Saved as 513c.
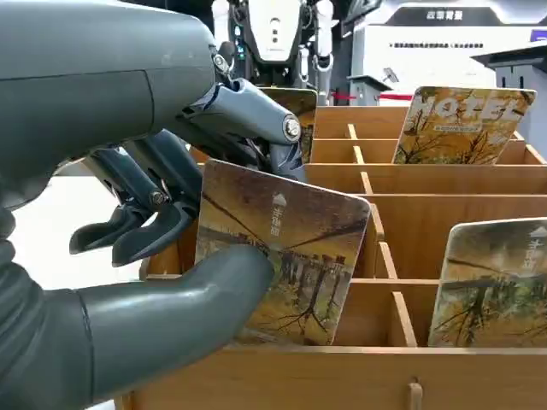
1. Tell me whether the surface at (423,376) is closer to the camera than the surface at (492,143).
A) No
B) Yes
B
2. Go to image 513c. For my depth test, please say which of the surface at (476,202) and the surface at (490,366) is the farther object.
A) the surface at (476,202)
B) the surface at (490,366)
A
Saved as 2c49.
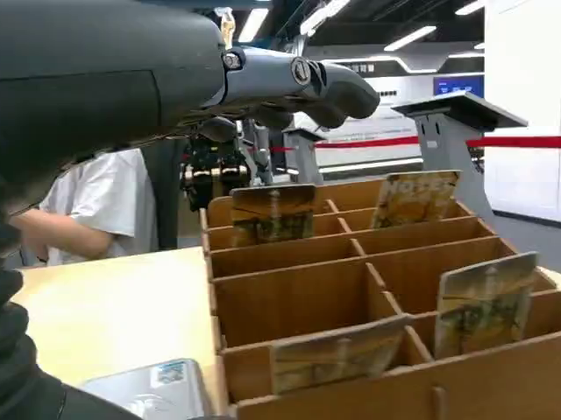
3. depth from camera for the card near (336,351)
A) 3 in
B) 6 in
B
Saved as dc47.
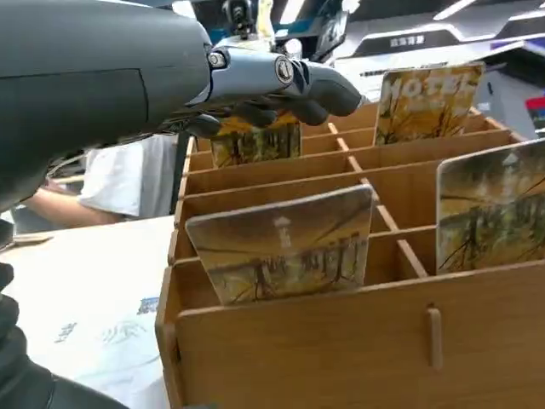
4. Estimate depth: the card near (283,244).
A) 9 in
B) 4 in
B
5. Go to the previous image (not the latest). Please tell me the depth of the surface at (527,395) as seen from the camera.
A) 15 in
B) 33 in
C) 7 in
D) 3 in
C
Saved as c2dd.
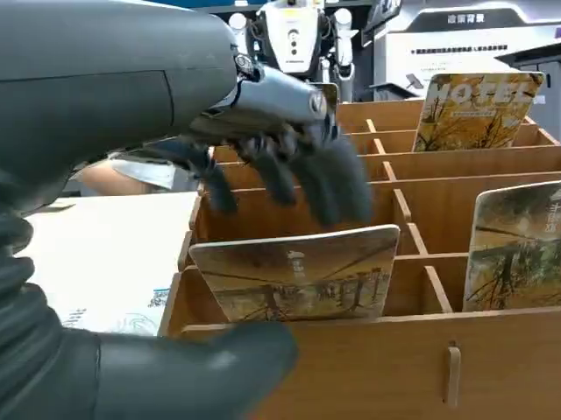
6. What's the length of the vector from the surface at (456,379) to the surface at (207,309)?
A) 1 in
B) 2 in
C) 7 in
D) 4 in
D
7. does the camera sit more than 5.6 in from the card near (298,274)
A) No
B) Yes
A
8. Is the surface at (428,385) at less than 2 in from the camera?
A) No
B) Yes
A
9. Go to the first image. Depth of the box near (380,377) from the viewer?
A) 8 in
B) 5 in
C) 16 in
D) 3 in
B
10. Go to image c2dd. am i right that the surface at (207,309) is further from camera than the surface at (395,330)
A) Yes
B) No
A
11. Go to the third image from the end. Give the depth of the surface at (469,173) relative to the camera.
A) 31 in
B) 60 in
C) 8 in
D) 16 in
B
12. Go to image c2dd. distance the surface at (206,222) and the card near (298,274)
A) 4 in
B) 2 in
A
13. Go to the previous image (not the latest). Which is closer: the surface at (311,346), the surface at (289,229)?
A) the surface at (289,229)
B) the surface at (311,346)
A
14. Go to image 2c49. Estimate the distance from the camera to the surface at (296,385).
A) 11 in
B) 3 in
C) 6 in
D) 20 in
C
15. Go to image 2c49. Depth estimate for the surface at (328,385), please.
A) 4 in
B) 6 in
B
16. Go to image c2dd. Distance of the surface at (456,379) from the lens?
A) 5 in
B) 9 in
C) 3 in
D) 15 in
A
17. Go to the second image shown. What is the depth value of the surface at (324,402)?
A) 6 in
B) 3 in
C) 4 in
A
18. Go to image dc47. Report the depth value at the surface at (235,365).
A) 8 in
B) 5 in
B
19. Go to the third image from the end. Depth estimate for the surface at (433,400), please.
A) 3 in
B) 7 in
B
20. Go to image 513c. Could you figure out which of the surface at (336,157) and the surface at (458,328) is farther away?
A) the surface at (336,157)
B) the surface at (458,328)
A
